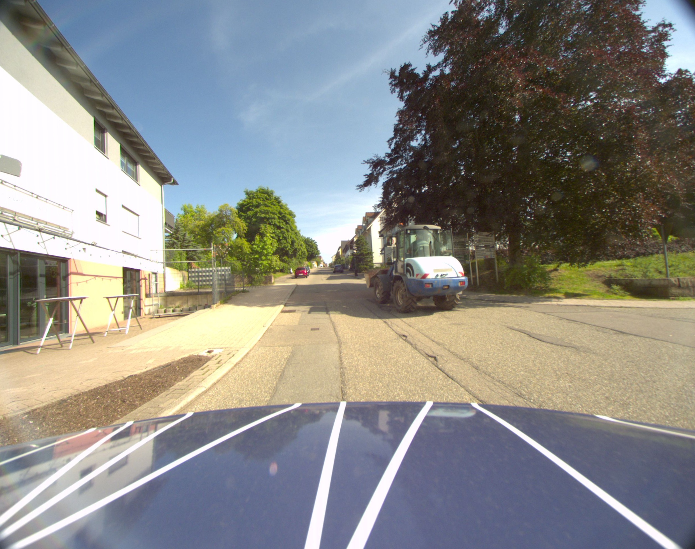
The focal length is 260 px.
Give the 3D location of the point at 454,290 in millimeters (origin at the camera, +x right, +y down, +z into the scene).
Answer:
(2774, 417, 6690)

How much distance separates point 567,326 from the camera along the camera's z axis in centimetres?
635

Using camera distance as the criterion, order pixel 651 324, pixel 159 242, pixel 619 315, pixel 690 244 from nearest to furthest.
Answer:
pixel 651 324 < pixel 619 315 < pixel 159 242 < pixel 690 244

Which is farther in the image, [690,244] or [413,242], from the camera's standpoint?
[690,244]

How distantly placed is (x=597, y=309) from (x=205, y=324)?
40.7ft

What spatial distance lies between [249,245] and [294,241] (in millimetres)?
6239

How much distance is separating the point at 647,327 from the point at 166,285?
2159 cm

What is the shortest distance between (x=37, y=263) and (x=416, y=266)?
10824 millimetres

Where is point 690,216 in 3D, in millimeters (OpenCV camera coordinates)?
(46906, -7928, 35735)

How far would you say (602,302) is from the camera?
9445mm

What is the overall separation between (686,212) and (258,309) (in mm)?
56490

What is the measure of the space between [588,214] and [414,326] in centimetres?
754

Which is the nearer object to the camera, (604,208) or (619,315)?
(619,315)

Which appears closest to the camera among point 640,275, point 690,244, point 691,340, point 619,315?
point 691,340

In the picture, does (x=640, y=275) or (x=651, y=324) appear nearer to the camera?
(x=651, y=324)

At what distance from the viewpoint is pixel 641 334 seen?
552cm

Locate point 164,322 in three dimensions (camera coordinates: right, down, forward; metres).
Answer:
(-7.82, 2.06, 10.77)

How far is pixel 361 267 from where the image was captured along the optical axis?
1648 inches

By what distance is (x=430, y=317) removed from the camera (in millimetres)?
7850

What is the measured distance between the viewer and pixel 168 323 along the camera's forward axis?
34.2ft

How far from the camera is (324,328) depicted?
6811mm

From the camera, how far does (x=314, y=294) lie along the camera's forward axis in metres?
14.9

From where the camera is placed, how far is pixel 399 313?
7.73 meters
